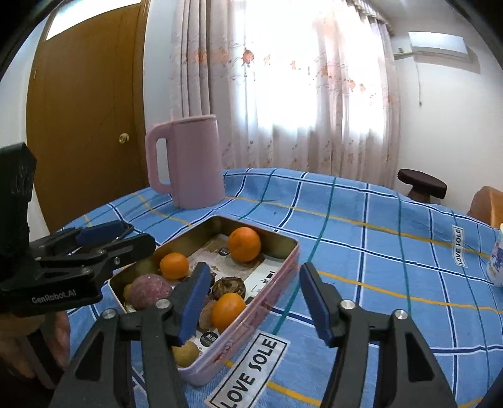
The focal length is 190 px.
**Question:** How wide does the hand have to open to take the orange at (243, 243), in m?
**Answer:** 0.045 m

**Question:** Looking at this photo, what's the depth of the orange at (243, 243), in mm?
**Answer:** 251 mm

